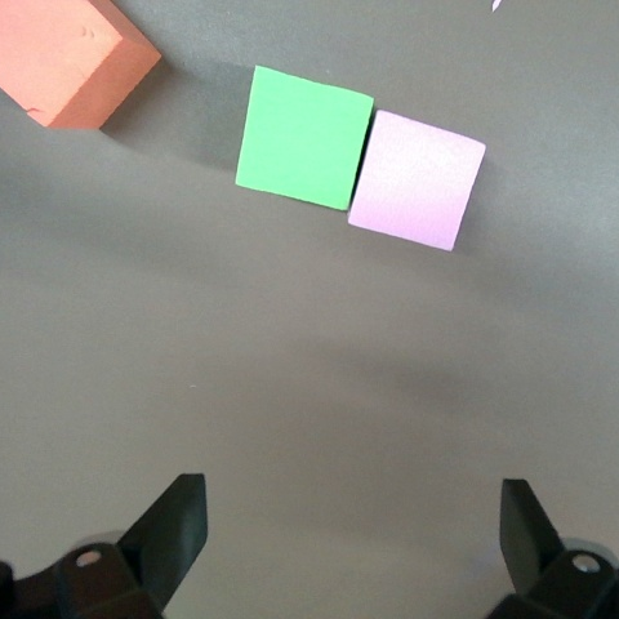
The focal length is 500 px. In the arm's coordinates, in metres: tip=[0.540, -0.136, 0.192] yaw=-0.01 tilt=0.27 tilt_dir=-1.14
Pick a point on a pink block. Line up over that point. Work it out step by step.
Pink block: at (421, 168)
Spot straight below the gripper: (337, 313)
Gap right in the image ≈ 0.048 m
Gap up in the image ≈ 0.099 m
Image right, in the arm's axes = (cos(yaw), sin(yaw)) = (cos(-0.01), sin(-0.01)) = (1.000, -0.010)
Image up, in the arm's axes = (-sin(yaw), cos(yaw)) = (0.010, 1.000)
Move = gap right · image right + gap up · image up = 0.048 · (1.000, -0.010) + 0.099 · (0.010, 1.000) = (0.049, 0.099) m
Target = tip + move = (0.540, -0.136) + (0.049, 0.099) = (0.589, -0.037) m
Distance to move = √(0.049² + 0.099²) = 0.110 m
Lined up already (within 0.02 m)? 0.110 ≥ 0.02, so no
